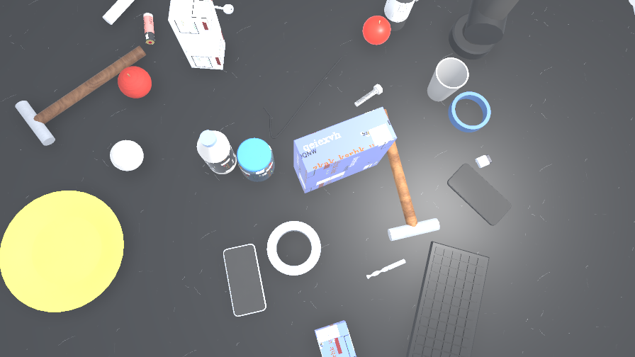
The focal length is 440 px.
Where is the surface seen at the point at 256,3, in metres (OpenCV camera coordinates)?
(-0.150, -0.428, 1.086)

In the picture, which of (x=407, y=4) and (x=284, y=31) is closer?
(x=407, y=4)

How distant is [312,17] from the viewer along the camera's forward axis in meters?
1.086

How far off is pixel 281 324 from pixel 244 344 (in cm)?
8.6

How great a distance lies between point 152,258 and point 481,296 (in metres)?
0.710

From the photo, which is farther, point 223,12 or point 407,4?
point 223,12

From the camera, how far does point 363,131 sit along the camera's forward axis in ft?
2.660

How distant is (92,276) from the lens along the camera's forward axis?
0.927 m

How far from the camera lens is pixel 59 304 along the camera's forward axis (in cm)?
90.2

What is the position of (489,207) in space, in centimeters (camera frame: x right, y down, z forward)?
(38.8, 6.6, 100.0)

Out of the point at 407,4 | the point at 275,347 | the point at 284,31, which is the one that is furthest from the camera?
the point at 284,31

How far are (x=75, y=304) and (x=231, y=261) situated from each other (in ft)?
1.055

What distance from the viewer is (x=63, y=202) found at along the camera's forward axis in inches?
37.36

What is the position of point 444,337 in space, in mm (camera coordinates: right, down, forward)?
(266, 333, 928)

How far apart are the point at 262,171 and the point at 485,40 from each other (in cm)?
58.5

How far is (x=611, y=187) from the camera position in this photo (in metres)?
1.033

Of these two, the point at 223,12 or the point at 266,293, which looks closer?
the point at 266,293

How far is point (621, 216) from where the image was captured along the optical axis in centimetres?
102.0

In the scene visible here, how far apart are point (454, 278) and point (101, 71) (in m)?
0.912

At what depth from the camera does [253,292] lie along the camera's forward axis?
0.936m

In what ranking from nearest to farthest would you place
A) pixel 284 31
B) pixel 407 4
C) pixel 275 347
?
pixel 275 347 < pixel 407 4 < pixel 284 31

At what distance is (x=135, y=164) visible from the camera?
944mm

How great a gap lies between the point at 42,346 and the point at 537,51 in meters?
1.300
